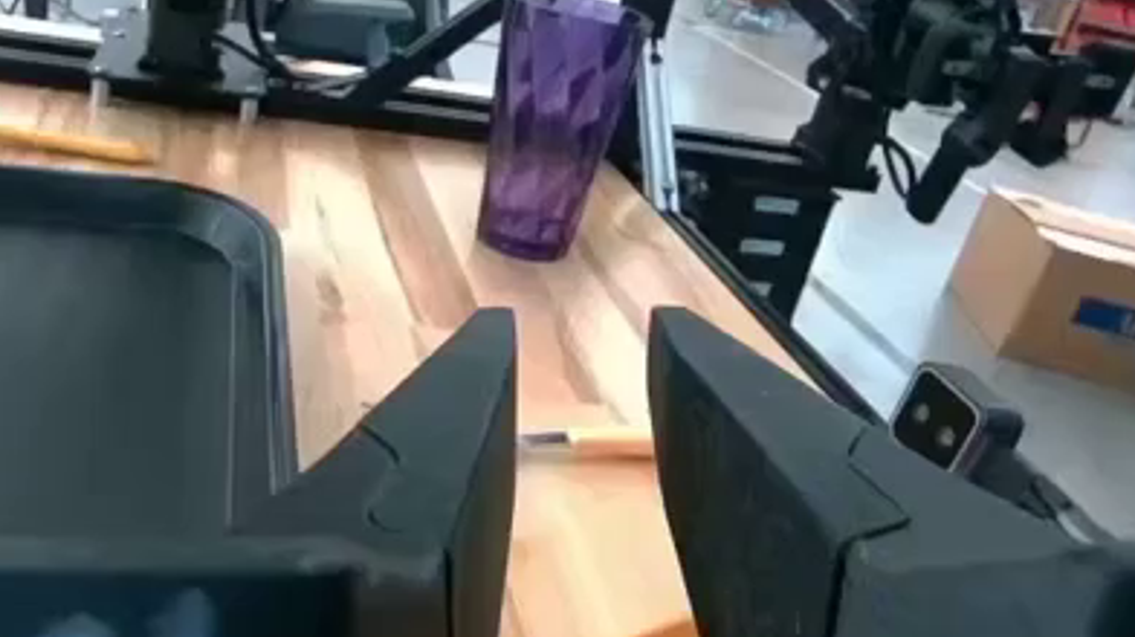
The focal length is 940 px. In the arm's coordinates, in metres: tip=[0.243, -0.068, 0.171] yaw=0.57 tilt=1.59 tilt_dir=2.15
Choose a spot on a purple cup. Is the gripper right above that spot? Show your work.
Purple cup: pixel (568, 33)
Going straight down, the gripper lands: below the picture
Offset right in the picture ≈ 0.030 m
Offset up in the picture ≈ 0.445 m
Picture right, in the arm's axes = (cos(yaw), sin(yaw)) = (cos(0.57), sin(0.57)) = (0.842, 0.540)
Picture up, in the arm's axes = (-sin(yaw), cos(yaw)) = (-0.540, 0.842)
Move = offset right × picture right + offset up × picture up = 0.030 × (0.842, 0.540) + 0.445 × (-0.540, 0.842) = (-0.215, 0.391) m
Target = tip + move = (0.243, -0.068) + (-0.215, 0.391) = (0.028, 0.323) m
Distance to move = √((-0.215)² + 0.391²) = 0.446 m
Lined up (within 0.02 m)? 0.446 ≥ 0.02, so no
